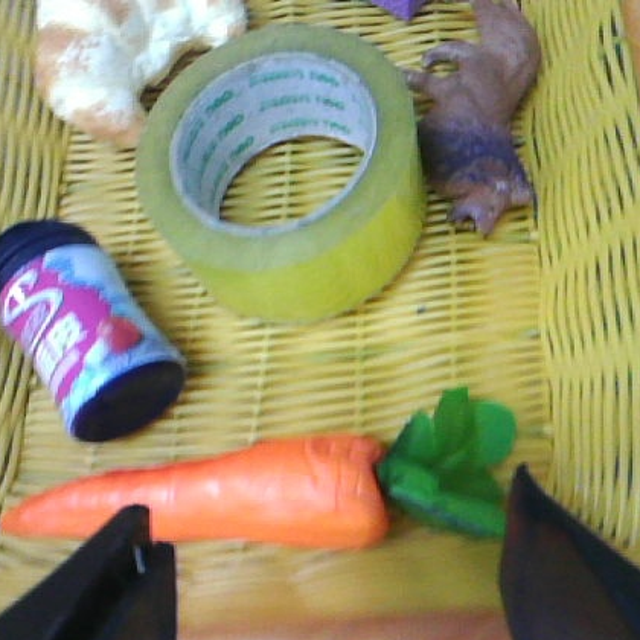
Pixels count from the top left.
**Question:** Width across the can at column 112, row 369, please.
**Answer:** 43 millimeters.

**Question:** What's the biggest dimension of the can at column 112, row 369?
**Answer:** 91 millimeters.

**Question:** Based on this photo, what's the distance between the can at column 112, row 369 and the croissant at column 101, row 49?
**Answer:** 154 millimeters.

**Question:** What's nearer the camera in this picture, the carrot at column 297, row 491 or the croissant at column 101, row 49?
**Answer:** The carrot.

